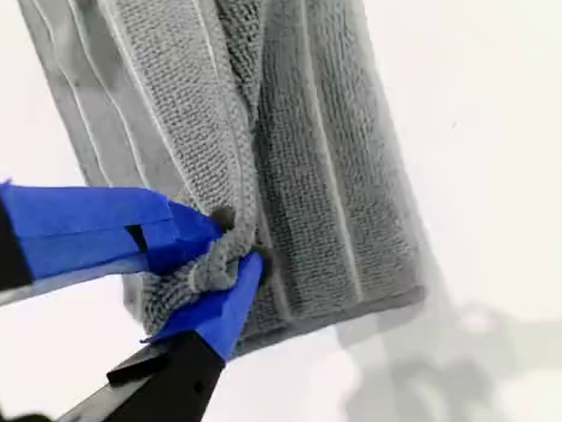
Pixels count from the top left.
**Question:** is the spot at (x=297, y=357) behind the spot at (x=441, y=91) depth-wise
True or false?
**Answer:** true

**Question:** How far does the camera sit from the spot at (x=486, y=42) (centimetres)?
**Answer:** About 16.4 centimetres.

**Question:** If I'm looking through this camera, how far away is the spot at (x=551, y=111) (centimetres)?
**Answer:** I'd estimate 16.4 centimetres.

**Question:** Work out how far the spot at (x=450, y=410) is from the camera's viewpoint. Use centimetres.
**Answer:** About 19.9 centimetres from the camera.

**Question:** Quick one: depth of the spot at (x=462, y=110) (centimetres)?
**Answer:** It's roughly 17.1 centimetres from the lens.

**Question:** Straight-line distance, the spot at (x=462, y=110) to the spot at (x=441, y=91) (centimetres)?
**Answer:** approx 0.9 centimetres

